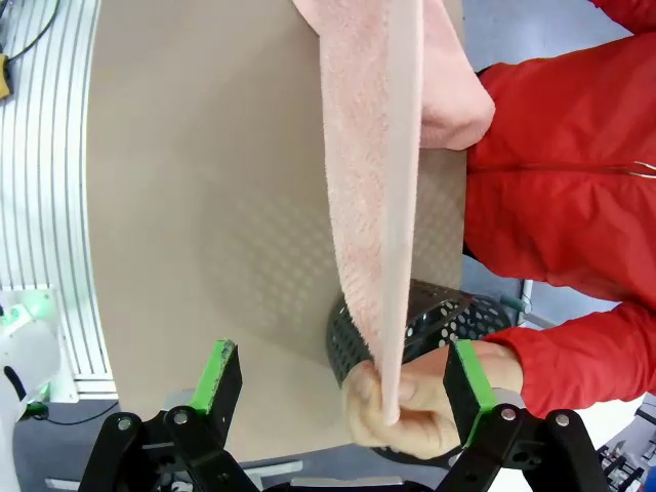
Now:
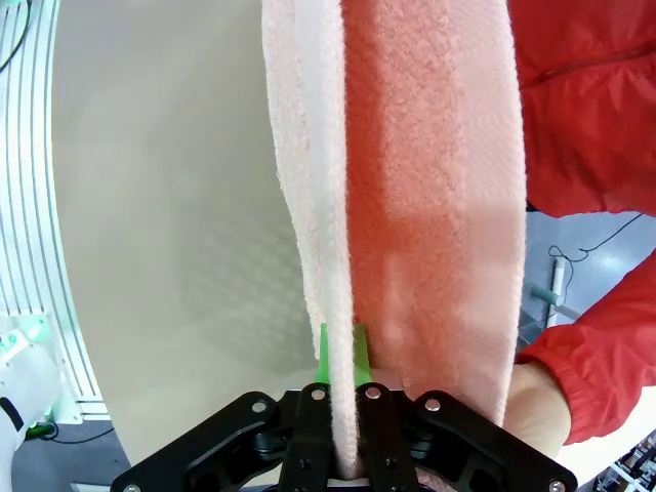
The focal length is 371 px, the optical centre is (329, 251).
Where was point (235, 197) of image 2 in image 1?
[255, 182]
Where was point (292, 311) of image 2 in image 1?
[298, 287]
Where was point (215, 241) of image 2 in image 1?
[235, 220]
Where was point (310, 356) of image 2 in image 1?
[310, 330]
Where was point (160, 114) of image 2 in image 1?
[193, 104]
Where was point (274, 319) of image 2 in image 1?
[281, 294]
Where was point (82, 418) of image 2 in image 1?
[78, 397]
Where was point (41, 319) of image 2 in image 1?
[46, 294]
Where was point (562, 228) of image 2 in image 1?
hidden
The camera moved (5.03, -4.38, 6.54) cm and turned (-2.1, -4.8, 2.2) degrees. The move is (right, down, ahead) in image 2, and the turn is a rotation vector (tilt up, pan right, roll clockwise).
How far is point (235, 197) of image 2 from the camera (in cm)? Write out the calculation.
In image 1: (255, 182)
Lens distortion: small
With the camera's turn undone = (255, 182) rotated by (2.1, 4.8, -2.2) degrees = (284, 171)
Parallax in x = 284 - 235 = 49 px
Pixels from centre = 284 - 329 = -45 px
Depth = (focal length * move right - pixels from centre * move ahead) / parallax = (371 * 5.03 - (-45) * 6.54) / 49 = (1866.13 - (-294.3)) / 49 = 2160.43 / 49 = 44.1 cm
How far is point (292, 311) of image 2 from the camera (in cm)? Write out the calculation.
In image 1: (298, 287)
Lens distortion: small
With the camera's turn undone = (298, 287) rotated by (2.1, 4.8, -2.2) degrees = (330, 274)
Parallax in x = 330 - 292 = 38 px
Pixels from centre = 330 - 329 = 1 px
Depth = (focal length * move right - pixels from centre * move ahead) / parallax = (371 * 5.03 - 1 * 6.54) / 38 = (1866.13 - 6.54) / 38 = 1859.59 / 38 = 48.9 cm
